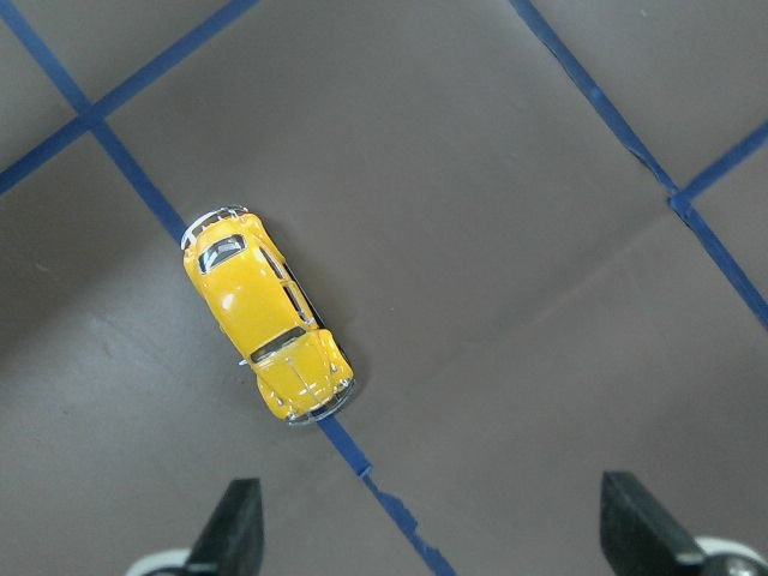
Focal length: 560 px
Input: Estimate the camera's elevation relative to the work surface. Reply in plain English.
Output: The camera is 32.1 centimeters above the work surface.
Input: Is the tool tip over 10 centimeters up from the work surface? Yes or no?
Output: Yes.
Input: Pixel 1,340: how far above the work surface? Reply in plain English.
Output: Pixel 1,340 is 0.0 centimeters above the work surface.
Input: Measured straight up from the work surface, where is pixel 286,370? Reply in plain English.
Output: Measured up from the work surface, pixel 286,370 is at 3.4 centimeters.
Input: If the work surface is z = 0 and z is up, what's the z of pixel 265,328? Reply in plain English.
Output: Pixel 265,328 is 4.1 centimeters above the work surface.
